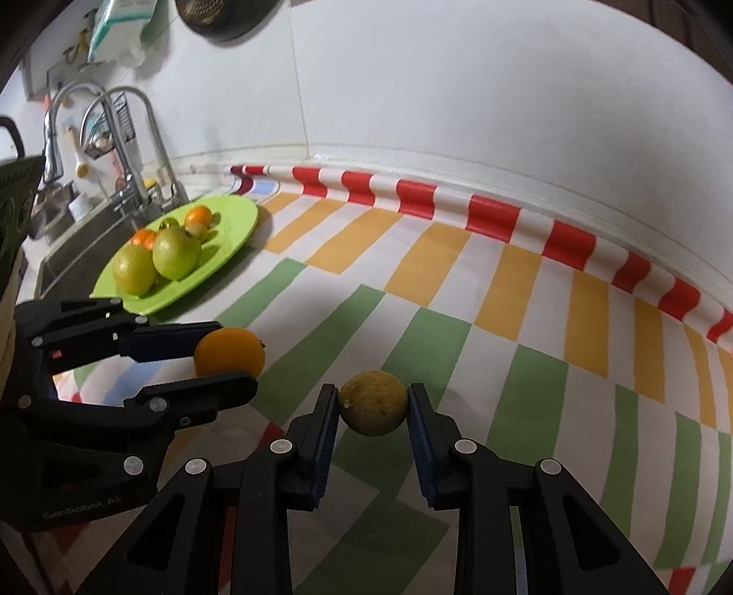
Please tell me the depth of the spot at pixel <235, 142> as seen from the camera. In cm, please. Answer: approximately 37.2 centimetres
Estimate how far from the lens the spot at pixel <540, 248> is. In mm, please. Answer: approximately 222 millimetres
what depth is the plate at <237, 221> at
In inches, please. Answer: approximately 11.2 inches
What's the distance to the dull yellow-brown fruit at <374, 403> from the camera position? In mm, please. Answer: approximately 102 millimetres
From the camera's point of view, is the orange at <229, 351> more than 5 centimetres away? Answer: yes
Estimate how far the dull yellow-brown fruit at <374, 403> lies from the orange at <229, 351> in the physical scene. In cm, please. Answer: approximately 6.7 centimetres
